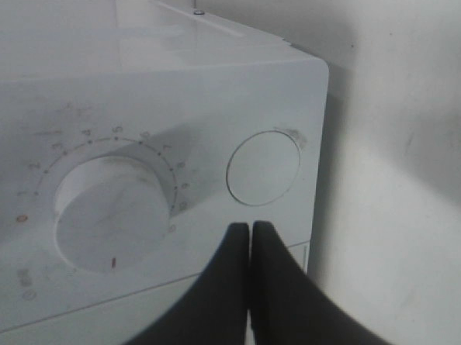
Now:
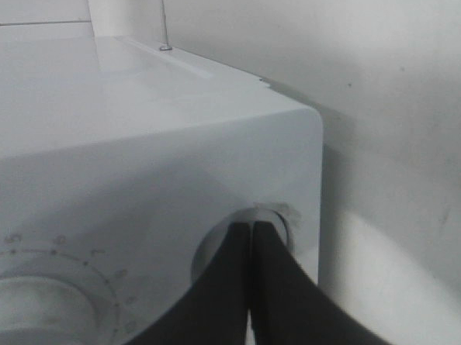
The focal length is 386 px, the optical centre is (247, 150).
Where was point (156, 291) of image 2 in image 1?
[202, 182]
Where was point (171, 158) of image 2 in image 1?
[220, 86]
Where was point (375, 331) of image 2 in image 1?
[356, 235]
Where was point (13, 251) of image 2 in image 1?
[116, 138]
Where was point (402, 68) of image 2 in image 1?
[390, 32]
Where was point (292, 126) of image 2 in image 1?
[306, 72]
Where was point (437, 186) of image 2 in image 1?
[406, 119]
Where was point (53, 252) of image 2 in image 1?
[140, 142]
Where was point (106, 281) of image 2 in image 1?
[171, 169]
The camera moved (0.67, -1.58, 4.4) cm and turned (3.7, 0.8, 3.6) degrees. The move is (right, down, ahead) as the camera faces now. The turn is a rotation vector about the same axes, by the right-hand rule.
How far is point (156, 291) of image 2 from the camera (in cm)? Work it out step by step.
Same point in image 1: (202, 182)
Lens distortion: small
Corrected for the turn = (202, 182) rotated by (-3.7, -0.8, -3.6) degrees = (199, 210)
Parallax in y = 210 − 291 = -81 px
Pixels from centre = 210 − 150 = 60 px
Depth = (focal length × move down − pixels from centre × move ahead) ÷ parallax = (386 × (-1.58) − 60 × 4.4) ÷ (-81) = (-609.88 − 264) ÷ (-81) = -873.88 ÷ (-81) = 10.8 cm
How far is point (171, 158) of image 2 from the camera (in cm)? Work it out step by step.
Same point in image 1: (220, 86)
Lens distortion: small
Corrected for the turn = (220, 86) rotated by (-3.7, -0.8, -3.6) degrees = (212, 113)
Parallax in y = 113 − 158 = -45 px
Pixels from centre = 113 − 150 = -37 px
Depth = (focal length × move down − pixels from centre × move ahead) ÷ parallax = (386 × (-1.58) − (-37) × 4.4) ÷ (-45) = (-609.88 − (-162.8)) ÷ (-45) = -447.08 ÷ (-45) = 9.9 cm
